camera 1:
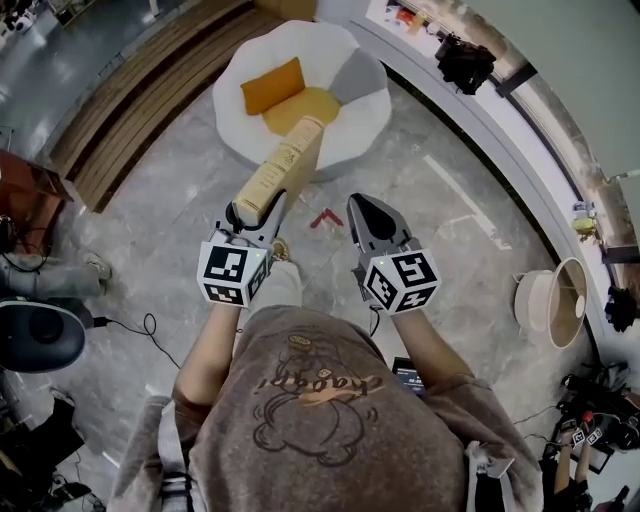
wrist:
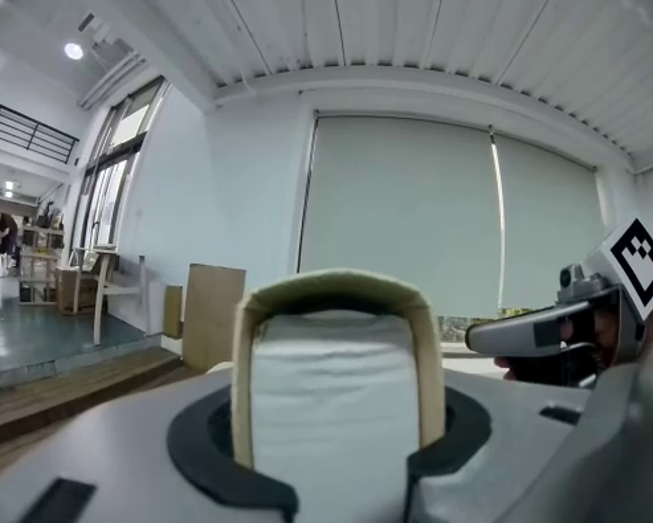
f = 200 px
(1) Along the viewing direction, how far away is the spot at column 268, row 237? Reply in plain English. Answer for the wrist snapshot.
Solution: The spot at column 268, row 237 is at a depth of 1.55 m.
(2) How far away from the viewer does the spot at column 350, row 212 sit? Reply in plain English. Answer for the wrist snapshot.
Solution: The camera's distance to the spot at column 350, row 212 comes out to 1.66 m.
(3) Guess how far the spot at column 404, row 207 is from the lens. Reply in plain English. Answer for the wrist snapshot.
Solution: The depth at the spot at column 404, row 207 is 1.58 m.
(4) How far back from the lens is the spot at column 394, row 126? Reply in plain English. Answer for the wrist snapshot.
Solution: The depth at the spot at column 394, row 126 is 1.63 m.
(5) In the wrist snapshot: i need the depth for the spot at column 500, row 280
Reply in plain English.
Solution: The spot at column 500, row 280 is at a depth of 1.39 m.
